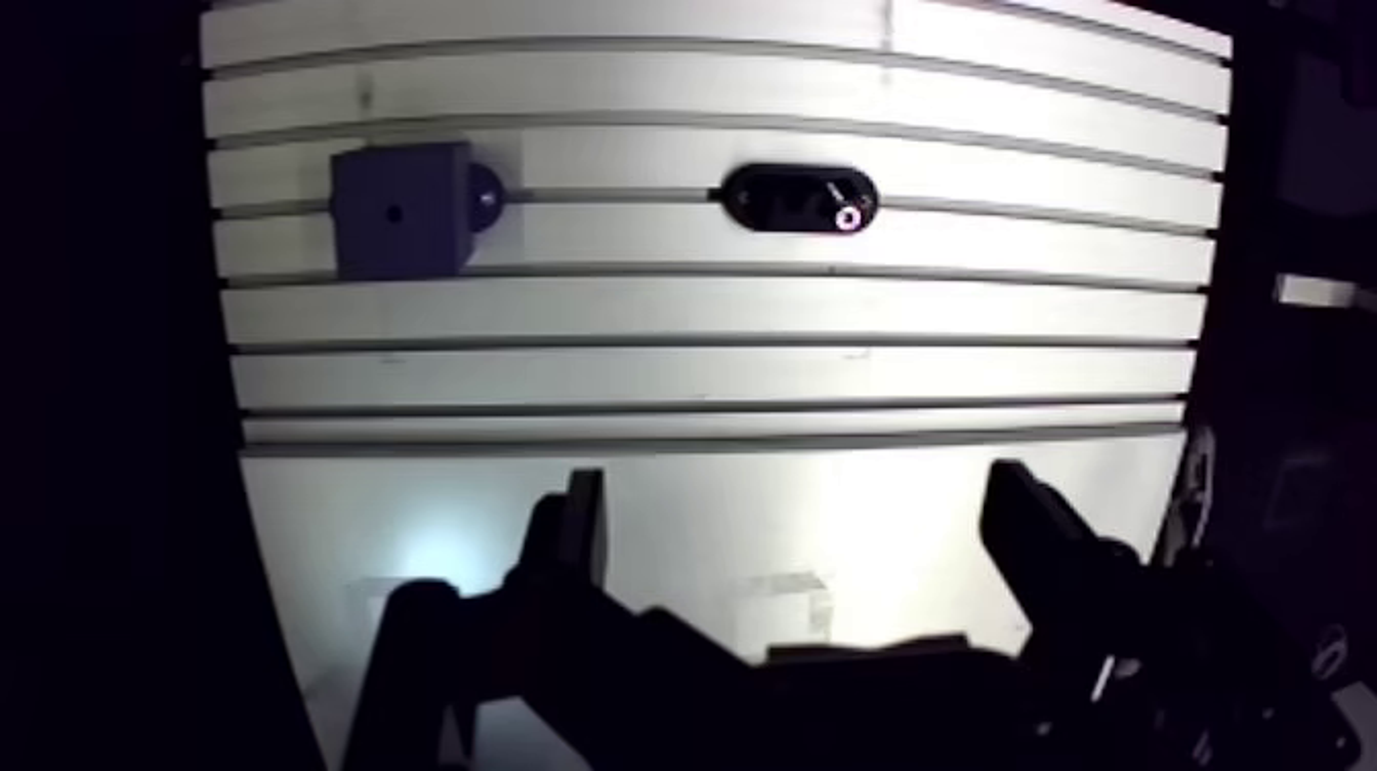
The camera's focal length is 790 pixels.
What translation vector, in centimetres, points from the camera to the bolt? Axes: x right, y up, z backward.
(12.3, 11.8, -50.1)
